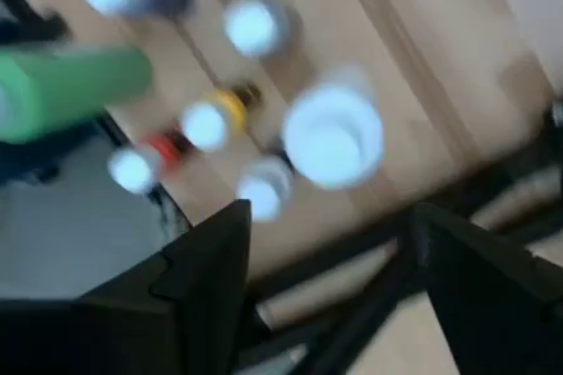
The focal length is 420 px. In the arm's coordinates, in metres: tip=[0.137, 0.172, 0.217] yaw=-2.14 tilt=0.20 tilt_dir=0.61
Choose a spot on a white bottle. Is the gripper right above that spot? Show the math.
White bottle: at (333, 124)
Spot straight below the gripper: (352, 143)
Gap right in the image ≈ -0.009 m
Gap up in the image ≈ 0.006 m
Image right, in the arm's axes = (cos(yaw), sin(yaw)) = (cos(-2.14), sin(-2.14)) = (-0.539, -0.842)
Image up, in the arm's axes = (-sin(yaw), cos(yaw)) = (0.842, -0.539)
Move = gap right · image right + gap up · image up = -0.009 · (-0.539, -0.842) + 0.006 · (0.842, -0.539) = (0.010, 0.004) m
Goal = tip + move = (0.137, 0.172) + (0.010, 0.004) = (0.147, 0.176) m
Distance to move = √(0.010² + 0.004²) = 0.011 m
Lined up (within 0.02 m)? 0.011 < 0.02, so yes
